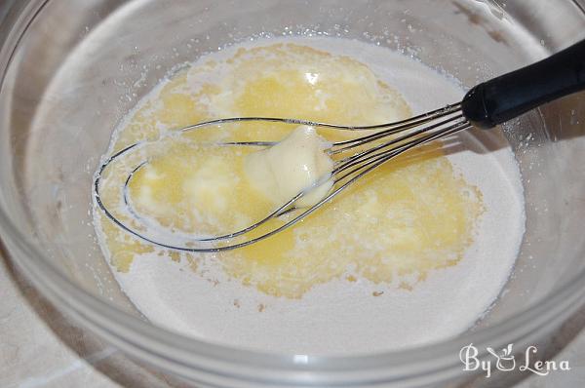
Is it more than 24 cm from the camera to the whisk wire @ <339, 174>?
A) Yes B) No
A
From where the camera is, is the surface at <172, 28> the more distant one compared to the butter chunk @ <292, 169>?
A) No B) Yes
B
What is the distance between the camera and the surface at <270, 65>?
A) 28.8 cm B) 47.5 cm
B
